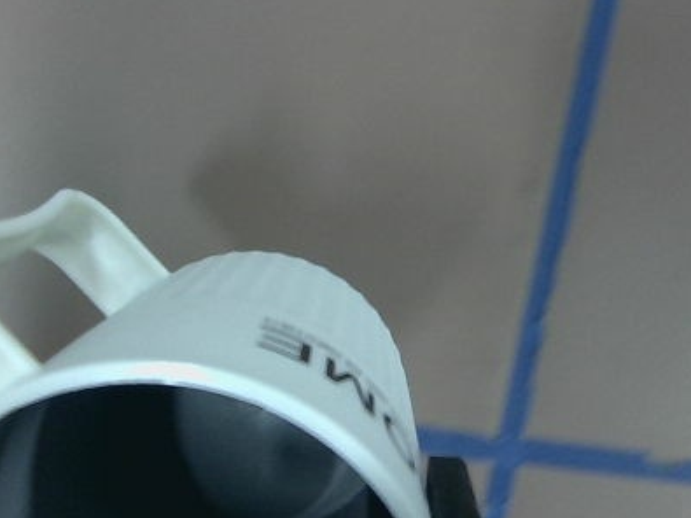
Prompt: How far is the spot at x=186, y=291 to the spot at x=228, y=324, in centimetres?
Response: About 2.5 cm.

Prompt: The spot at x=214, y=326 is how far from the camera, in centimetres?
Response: About 14.8 cm.

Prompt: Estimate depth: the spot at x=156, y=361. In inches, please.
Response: About 5.2 in.

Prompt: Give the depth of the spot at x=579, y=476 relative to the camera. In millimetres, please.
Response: About 298 mm.

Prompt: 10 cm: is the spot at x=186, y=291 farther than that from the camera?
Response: Yes.

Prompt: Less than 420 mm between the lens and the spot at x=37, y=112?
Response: Yes.

